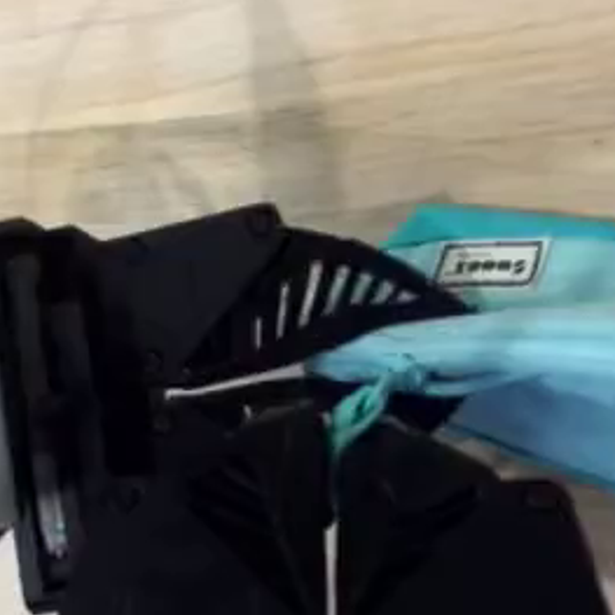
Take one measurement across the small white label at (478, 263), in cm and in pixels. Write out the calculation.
Real size ≈ 3.2 cm
Edges: (438, 263), (541, 263)
Size in the image = 541 - 438 = 103 px
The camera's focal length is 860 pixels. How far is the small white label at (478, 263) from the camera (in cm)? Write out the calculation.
Distance = focal length * real size / size in the image = 860 * 3.2 / 103 = 26.7 cm
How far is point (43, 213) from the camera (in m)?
0.43
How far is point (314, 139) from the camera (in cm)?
34.4
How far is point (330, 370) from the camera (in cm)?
23.2
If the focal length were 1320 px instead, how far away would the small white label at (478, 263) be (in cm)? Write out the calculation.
Distance = focal length * real size / size in the image = 1320 * 3.2 / 103 = 41.0 cm
